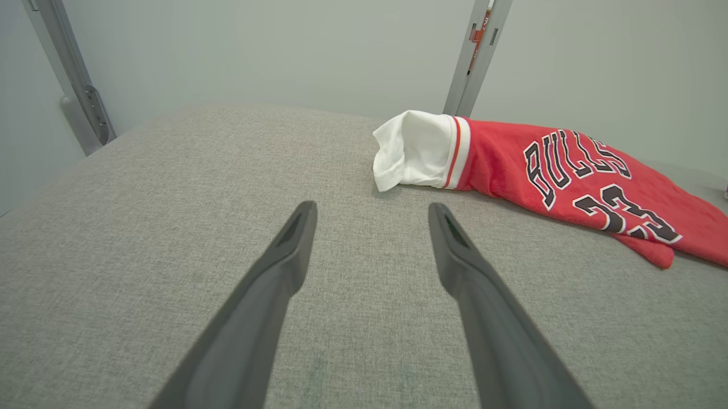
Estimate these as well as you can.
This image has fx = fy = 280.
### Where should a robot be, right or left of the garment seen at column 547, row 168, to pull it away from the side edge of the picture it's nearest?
left

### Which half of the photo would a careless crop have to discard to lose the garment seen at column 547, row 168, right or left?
right

